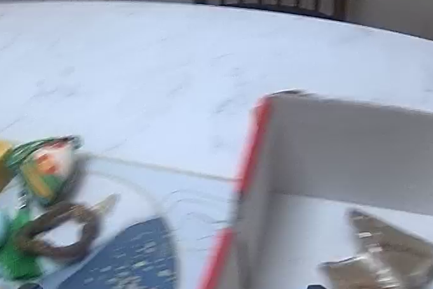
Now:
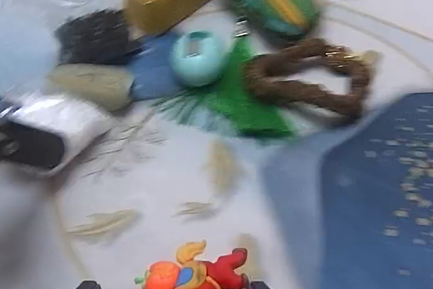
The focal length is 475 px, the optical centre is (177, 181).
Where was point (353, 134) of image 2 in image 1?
[80, 268]
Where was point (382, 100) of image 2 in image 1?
[108, 236]
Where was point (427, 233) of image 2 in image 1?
out of view
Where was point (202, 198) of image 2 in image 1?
out of view
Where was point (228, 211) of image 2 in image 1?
out of view
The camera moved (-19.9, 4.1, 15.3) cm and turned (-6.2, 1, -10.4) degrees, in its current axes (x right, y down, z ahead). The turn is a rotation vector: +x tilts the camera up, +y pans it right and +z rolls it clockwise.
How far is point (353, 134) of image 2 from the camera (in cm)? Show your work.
In image 1: (80, 268)
Lens distortion: too large to triangulate
Estimated depth ≈ 25.4 cm
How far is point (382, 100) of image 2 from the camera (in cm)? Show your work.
In image 1: (108, 236)
Lens distortion: too large to triangulate
Estimated depth ≈ 26.9 cm
